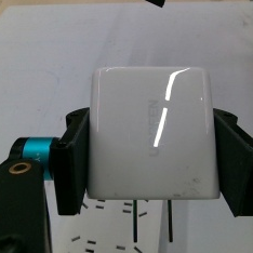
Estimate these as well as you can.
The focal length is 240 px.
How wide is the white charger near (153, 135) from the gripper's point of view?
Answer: It's about 1.6 in across.
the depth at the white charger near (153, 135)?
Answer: Close to 3.0 in.
